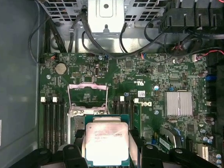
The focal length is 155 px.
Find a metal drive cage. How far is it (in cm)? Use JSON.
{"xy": [105, 1], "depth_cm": 20.4}
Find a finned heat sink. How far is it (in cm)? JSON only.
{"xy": [178, 103], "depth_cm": 26.5}
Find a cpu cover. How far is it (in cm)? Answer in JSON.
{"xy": [88, 95], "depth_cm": 27.8}
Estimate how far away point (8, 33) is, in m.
0.18
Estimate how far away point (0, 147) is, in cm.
17.4
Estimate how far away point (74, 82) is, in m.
0.28
